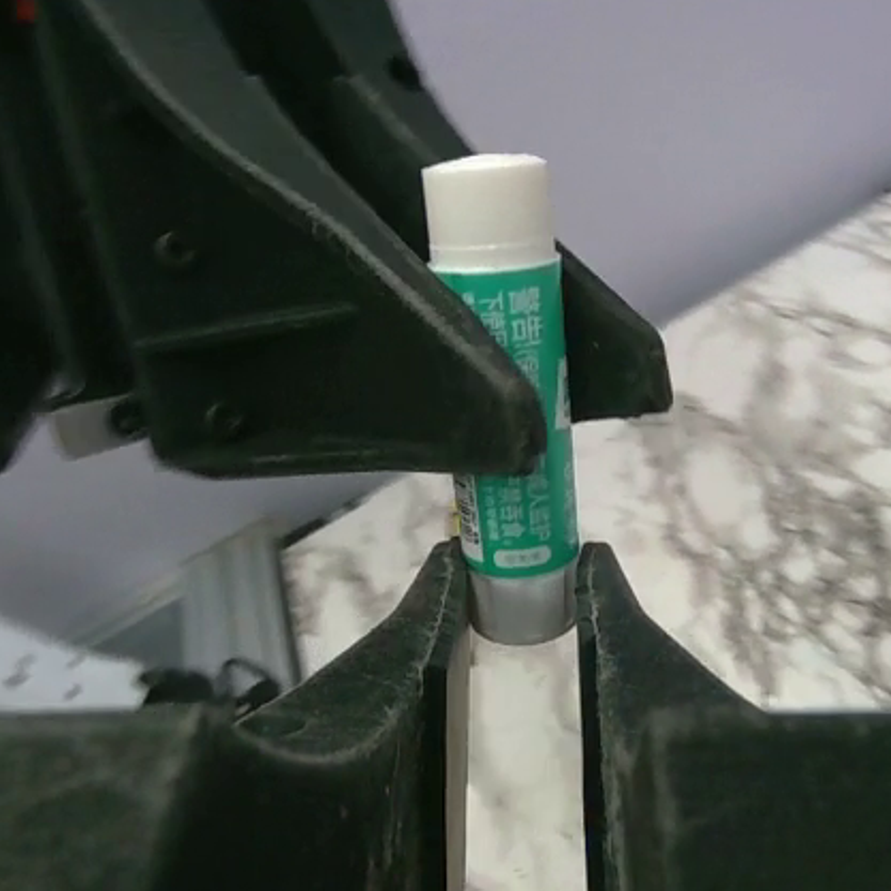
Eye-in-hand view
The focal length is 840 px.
> From fingertips to the green glue stick, what's the distance? Report lengths in cm. Round it.
6 cm
